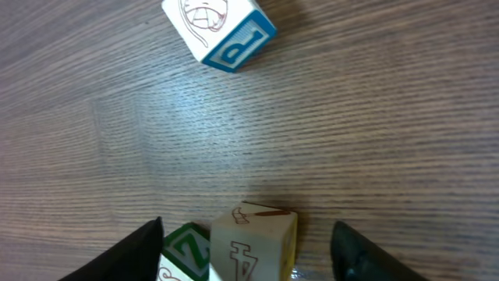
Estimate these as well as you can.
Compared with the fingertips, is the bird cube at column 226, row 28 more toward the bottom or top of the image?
top

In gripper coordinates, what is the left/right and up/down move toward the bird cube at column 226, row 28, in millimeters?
left 8 millimeters, up 70 millimeters

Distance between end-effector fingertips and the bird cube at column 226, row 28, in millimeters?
76 millimeters

